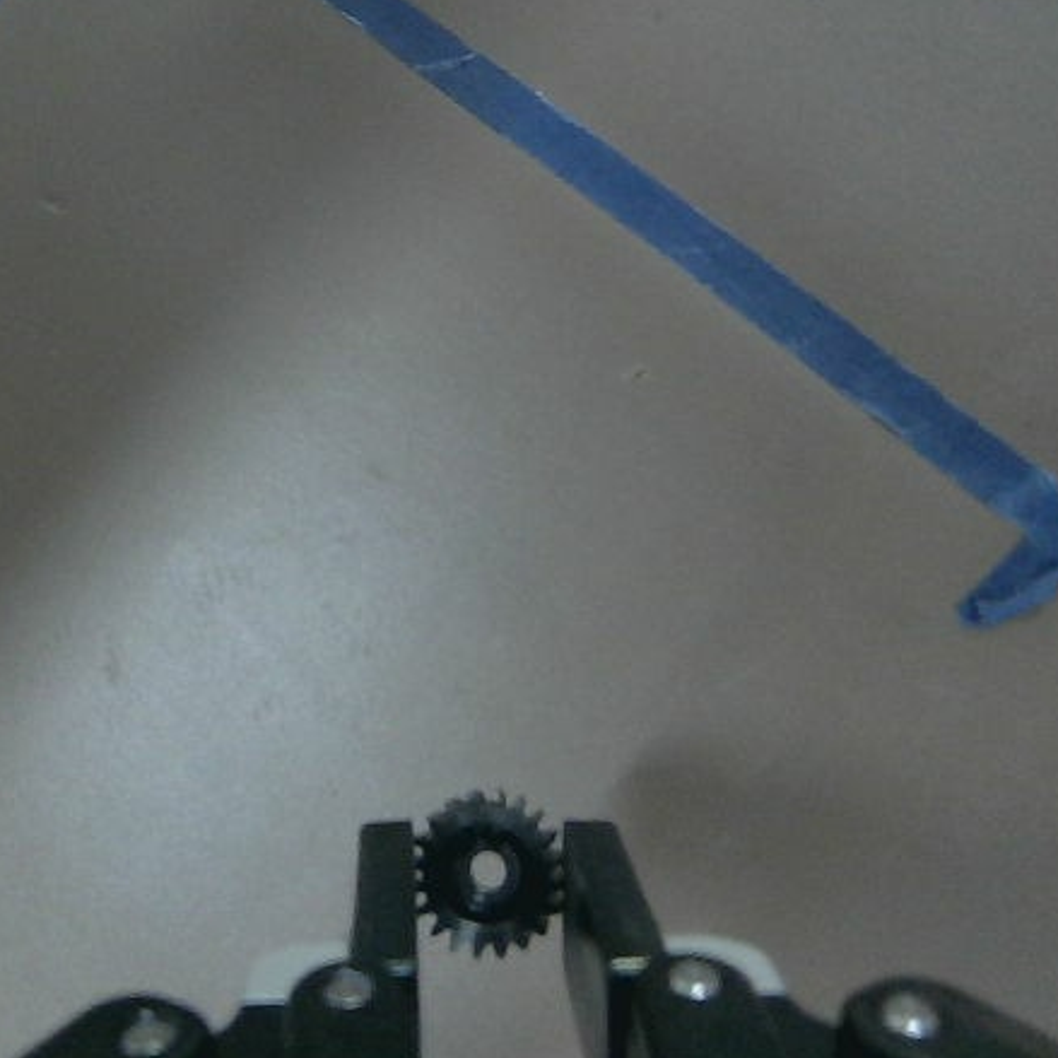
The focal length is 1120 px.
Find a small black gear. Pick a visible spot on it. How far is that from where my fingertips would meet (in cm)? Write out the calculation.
Where the fingertips would meet: pixel (487, 892), depth ≈ 16.0 cm
Small black gear: pixel (488, 863), depth ≈ 15.6 cm
Forward = object depth - fingertip depth = 15.6 - 16.0 = -0.4 cm
Right of the fingertips ≈ 0.0 cm
Down from the fingertips ≈ -0.5 cm
Total distance = √(forward² + right² + down²) = √((-0.4)² + 0.0² + (-0.5)²) = 0.6 cm
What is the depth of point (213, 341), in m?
0.228
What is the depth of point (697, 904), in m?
0.190
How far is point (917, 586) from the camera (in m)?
0.185
